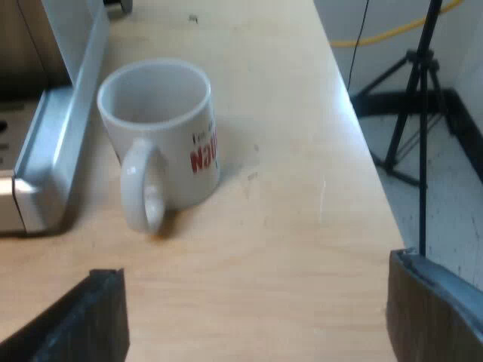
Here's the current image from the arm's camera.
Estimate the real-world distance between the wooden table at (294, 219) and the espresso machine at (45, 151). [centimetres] The distance is about 20.2 cm.
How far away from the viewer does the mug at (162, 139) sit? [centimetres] The mug at (162, 139) sits about 32.0 cm away.
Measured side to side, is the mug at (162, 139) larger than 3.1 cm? Yes
